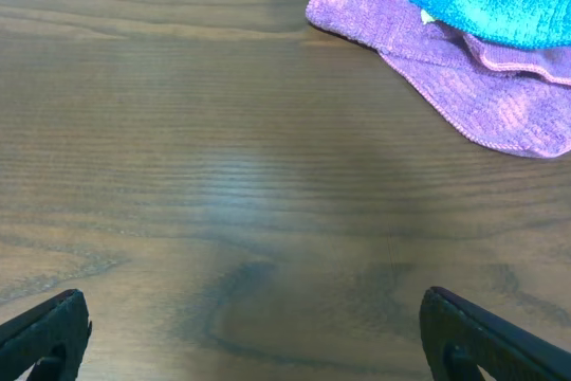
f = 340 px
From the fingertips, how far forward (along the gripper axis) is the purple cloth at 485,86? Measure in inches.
7.6 in
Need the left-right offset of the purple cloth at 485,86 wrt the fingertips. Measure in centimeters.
right: 17.6 cm
